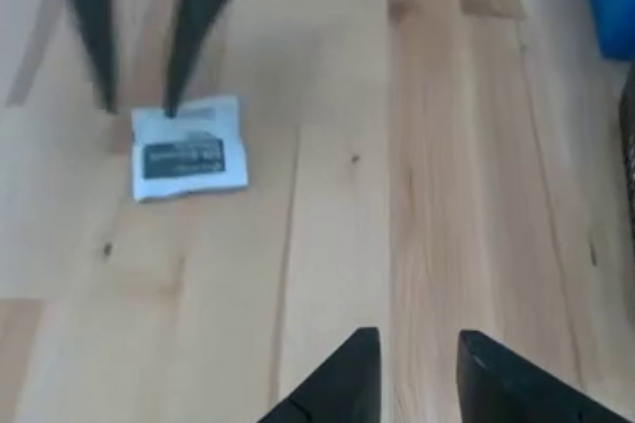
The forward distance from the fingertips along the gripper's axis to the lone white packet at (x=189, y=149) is 16.3 centimeters.
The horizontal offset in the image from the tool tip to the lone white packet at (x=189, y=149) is 9.5 centimeters to the left.
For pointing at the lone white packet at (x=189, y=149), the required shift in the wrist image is up.
